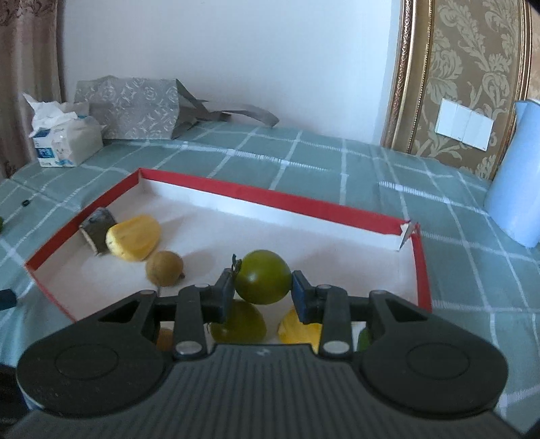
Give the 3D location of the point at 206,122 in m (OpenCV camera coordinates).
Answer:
(-0.124, -0.207, 0.533)

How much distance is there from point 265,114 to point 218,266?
390 millimetres

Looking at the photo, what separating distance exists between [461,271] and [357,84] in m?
0.536

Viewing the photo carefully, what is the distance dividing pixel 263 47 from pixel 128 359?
71.2cm

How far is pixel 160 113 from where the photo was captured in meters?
0.420

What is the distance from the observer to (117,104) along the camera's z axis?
1.362ft

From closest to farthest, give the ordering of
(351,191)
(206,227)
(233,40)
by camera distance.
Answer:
(206,227), (351,191), (233,40)

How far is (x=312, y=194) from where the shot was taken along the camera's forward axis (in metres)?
0.318

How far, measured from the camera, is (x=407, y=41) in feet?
1.244

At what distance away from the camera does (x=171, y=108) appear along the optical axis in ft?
1.366

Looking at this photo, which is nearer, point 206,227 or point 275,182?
point 206,227

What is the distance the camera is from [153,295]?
0.270ft

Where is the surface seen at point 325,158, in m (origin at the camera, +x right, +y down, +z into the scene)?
(0.108, -0.095, 0.410)

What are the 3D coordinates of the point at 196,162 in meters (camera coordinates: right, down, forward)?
(-0.100, -0.080, 0.374)

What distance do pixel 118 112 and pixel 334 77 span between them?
20.69 inches

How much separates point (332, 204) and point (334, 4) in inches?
22.74

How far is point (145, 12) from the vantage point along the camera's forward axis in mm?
550

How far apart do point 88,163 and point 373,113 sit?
2.229 ft

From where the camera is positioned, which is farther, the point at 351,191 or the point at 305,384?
the point at 351,191

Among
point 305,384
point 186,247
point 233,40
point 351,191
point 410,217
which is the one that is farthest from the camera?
point 233,40

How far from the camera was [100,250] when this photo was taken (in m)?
0.203

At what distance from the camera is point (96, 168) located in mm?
358

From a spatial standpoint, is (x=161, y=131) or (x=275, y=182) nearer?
(x=275, y=182)
